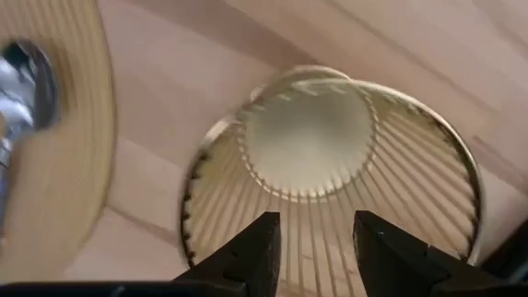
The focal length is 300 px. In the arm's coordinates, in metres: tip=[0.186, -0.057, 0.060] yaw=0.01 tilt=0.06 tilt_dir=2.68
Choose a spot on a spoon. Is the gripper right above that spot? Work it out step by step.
Spoon: pixel (29, 110)
Going straight down, the gripper lands at: (316, 158)
Offset right in the picture ≈ -0.149 m
Offset up in the picture ≈ 0.031 m
Picture right, in the arm's axes = (cos(yaw), sin(yaw)) = (cos(0.01), sin(0.01)) = (1.000, 0.010)
Picture up, in the arm's axes = (-sin(yaw), cos(yaw)) = (-0.010, 1.000)
Move = offset right × picture right + offset up × picture up = -0.149 × (1.000, 0.010) + 0.031 × (-0.010, 1.000) = (-0.149, 0.030) m
New position = tip + move = (0.186, -0.057) + (-0.149, 0.030) = (0.037, -0.027) m
Length of the move = √((-0.149)² + 0.030²) = 0.152 m
Lined up (within 0.02 m)? 0.152 ≥ 0.02, so no
